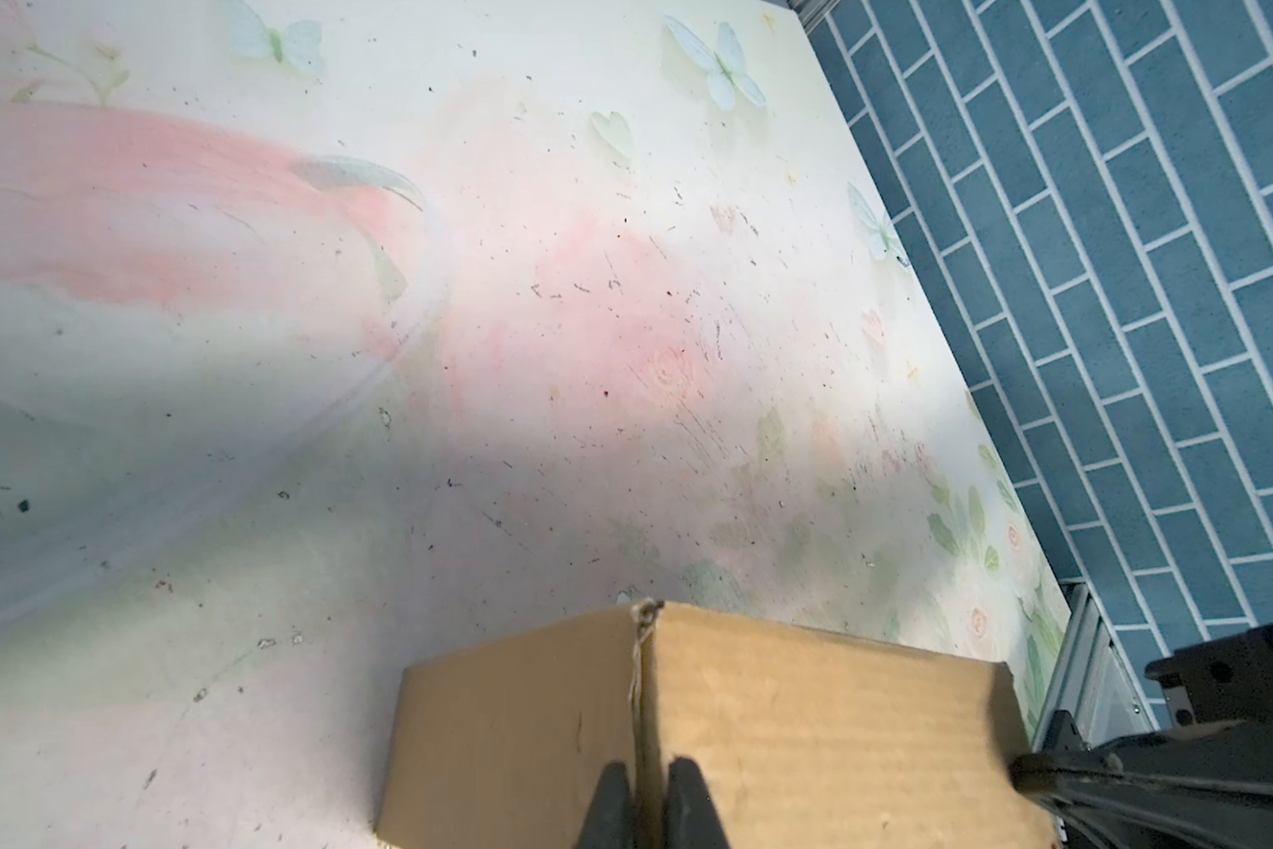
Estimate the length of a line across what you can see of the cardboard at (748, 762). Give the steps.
Real span: about 19.2 cm
Opposite edges: (393, 747), (1007, 773)
Span in pixels = sqrt((1007 - 393)^2 + (773 - 747)^2) = 615 px
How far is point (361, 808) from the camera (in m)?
0.200
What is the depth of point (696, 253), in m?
0.409
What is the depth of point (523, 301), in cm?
30.4
